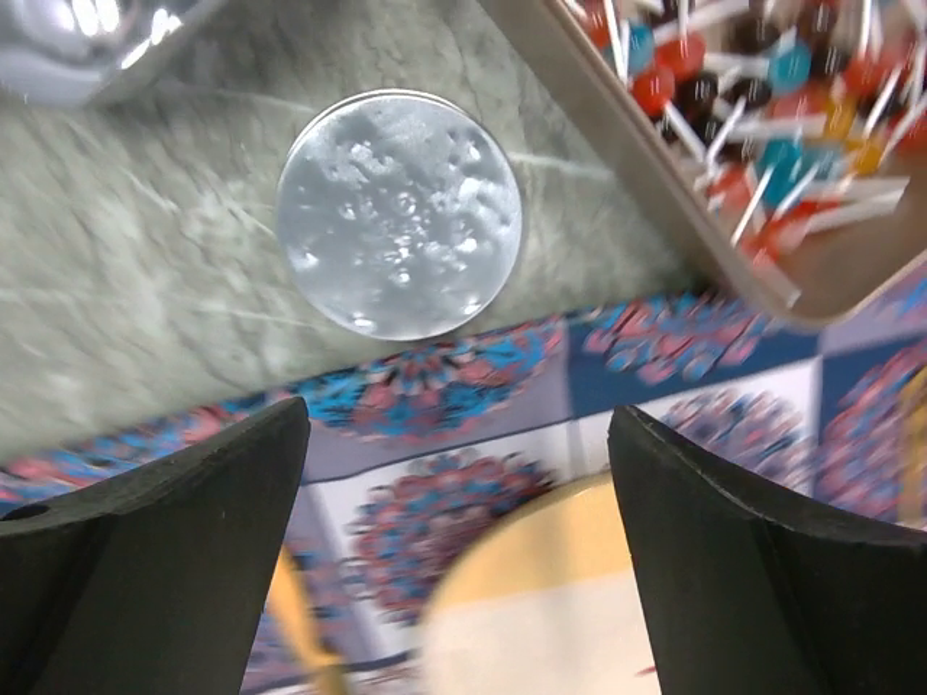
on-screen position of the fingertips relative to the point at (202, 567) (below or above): Above.
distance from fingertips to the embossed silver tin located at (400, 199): 8.2 cm.
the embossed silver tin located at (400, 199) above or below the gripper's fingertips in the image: Above.
